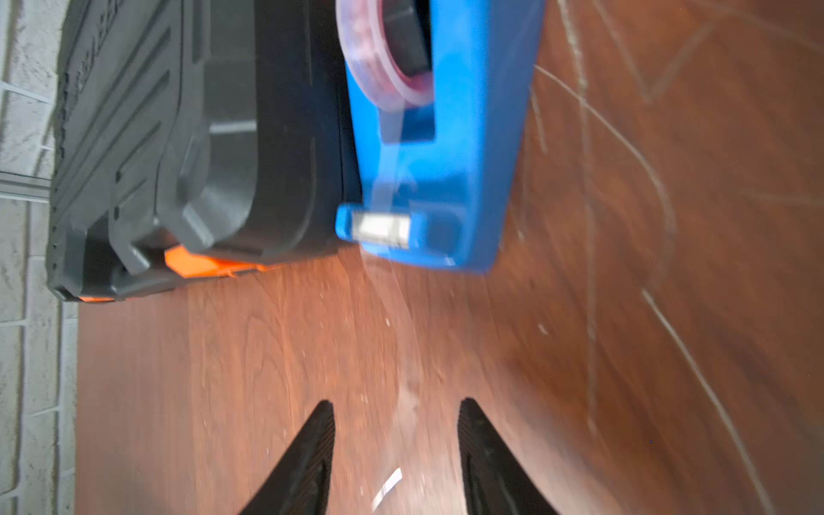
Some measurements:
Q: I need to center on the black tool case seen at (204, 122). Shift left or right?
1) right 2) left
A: 2) left
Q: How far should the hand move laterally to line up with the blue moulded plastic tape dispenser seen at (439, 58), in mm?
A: right 11mm
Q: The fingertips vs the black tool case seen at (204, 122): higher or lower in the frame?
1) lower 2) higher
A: 1) lower
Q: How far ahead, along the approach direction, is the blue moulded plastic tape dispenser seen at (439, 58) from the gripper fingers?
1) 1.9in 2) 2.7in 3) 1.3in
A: 3) 1.3in
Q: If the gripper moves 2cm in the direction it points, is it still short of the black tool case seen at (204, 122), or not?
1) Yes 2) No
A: 1) Yes
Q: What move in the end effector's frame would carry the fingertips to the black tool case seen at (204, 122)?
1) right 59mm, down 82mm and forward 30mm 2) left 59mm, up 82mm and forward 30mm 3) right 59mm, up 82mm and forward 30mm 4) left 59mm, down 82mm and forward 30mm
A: 2) left 59mm, up 82mm and forward 30mm
